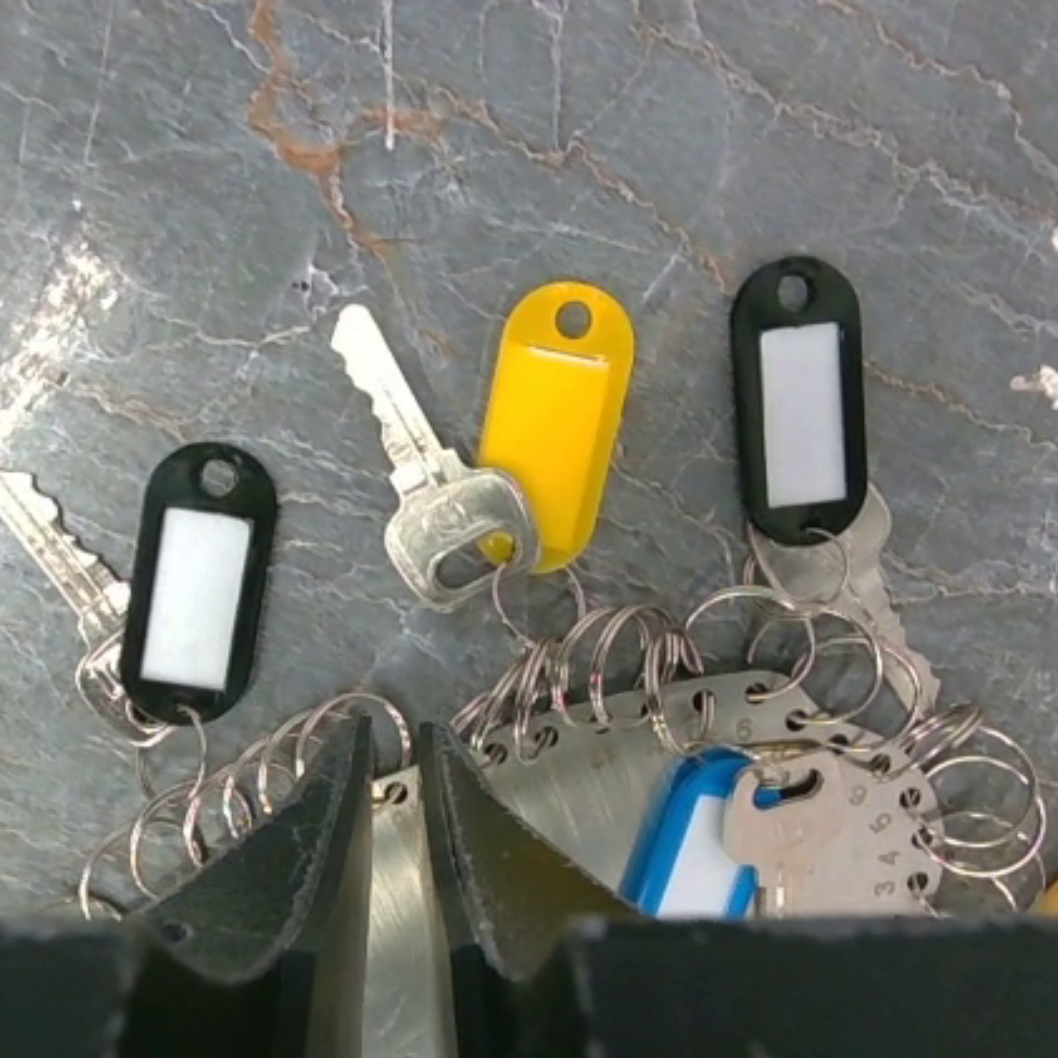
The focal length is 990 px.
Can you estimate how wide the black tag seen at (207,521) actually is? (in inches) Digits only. 0.8
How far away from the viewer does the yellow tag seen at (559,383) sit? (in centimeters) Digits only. 16.1
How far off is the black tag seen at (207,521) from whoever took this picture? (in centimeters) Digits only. 16.3
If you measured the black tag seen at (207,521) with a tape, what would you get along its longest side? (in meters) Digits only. 0.048
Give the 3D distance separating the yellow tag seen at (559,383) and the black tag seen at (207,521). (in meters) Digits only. 0.062
